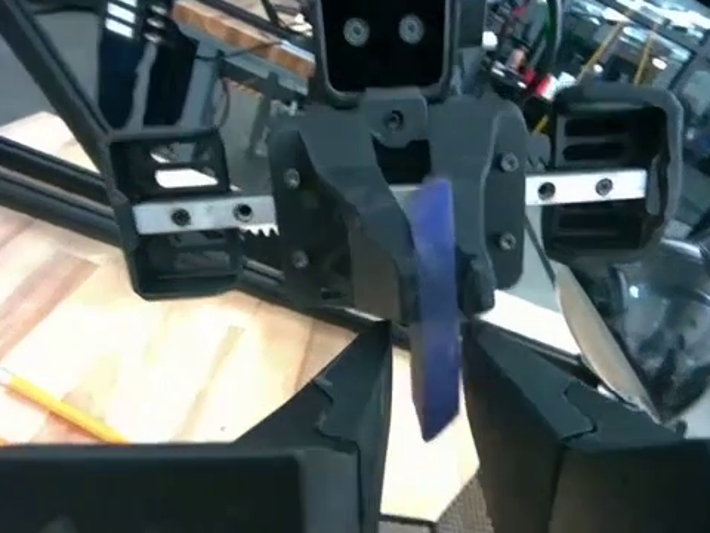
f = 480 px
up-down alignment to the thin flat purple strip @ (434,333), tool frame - 1.3 centimeters up.
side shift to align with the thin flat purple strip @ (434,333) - 0.2 centimeters left.
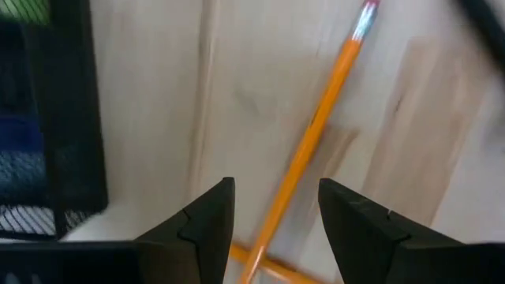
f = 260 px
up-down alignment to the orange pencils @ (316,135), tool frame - 1.3 centimeters up.
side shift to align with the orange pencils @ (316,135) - 2.3 centimeters right.
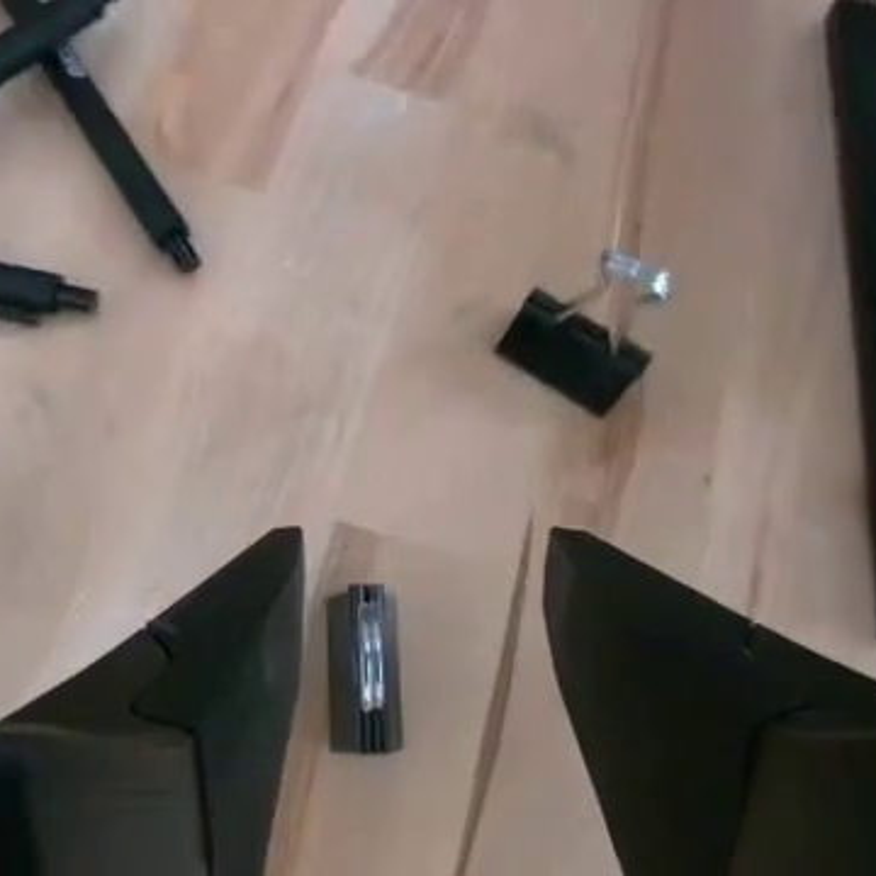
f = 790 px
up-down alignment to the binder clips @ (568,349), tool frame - 0.8 centimeters up.
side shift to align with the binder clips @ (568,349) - 3.8 centimeters right.
